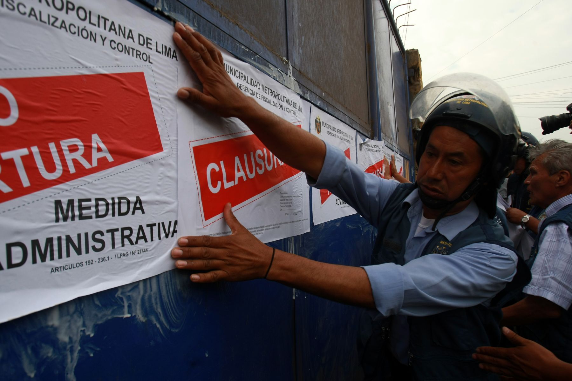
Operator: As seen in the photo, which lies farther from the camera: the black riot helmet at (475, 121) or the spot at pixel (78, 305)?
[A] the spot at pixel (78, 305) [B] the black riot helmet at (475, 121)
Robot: B
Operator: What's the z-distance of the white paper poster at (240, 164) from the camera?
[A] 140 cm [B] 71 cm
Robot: B
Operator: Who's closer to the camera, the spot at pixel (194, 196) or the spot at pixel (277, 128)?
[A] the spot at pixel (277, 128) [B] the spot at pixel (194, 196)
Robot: B
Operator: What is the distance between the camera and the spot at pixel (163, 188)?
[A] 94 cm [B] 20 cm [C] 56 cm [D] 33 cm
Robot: C
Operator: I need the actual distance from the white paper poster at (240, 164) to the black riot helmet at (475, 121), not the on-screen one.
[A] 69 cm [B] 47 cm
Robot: B
